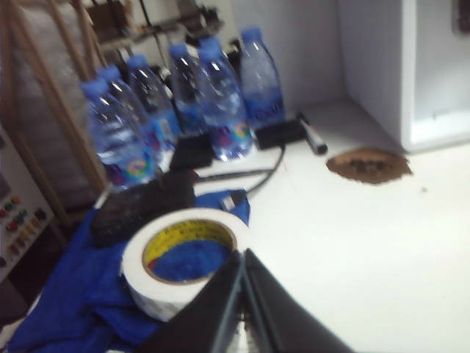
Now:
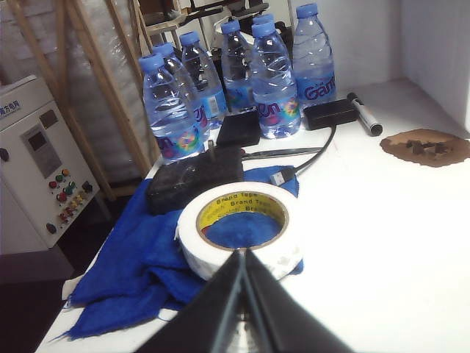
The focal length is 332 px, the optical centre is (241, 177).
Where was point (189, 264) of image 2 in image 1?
[135, 301]
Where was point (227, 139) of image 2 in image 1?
[179, 163]
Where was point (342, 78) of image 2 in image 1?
[290, 97]
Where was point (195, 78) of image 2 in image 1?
[145, 101]
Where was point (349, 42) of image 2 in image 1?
[295, 64]
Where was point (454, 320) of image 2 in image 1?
[395, 338]
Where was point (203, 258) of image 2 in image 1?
[147, 295]
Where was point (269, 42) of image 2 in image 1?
[215, 66]
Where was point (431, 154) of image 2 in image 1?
[372, 173]
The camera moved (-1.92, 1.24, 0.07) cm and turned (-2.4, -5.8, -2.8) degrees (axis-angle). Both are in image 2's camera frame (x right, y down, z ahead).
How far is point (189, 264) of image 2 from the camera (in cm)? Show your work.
Same point in image 1: (135, 301)
Lens distortion: small
Without the rotation = (135, 301) rotated by (2.4, 5.8, 2.8) degrees = (167, 278)
Shift in x = 167 - 189 = -22 px
Pixels from centre = 167 - 241 = -74 px
Depth = (focal length * move right - pixels from centre * move ahead) / shift = (332 * (-1.92) - (-74) * 0.07) / (-22) = (-637.44 - (-5.18)) / (-22) = -632.26 / (-22) = 28.7 cm
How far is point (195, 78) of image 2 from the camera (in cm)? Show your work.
Same point in image 1: (145, 101)
Lens distortion: small
Without the rotation = (145, 101) rotated by (2.4, 5.8, 2.8) degrees = (184, 84)
Shift in x = 184 - 195 = -11 px
Pixels from centre = 184 - 241 = -57 px
Depth = (focal length * move right - pixels from centre * move ahead) / shift = (332 * (-1.92) - (-57) * 0.07) / (-11) = (-637.44 - (-3.99)) / (-11) = -633.45 / (-11) = 57.6 cm
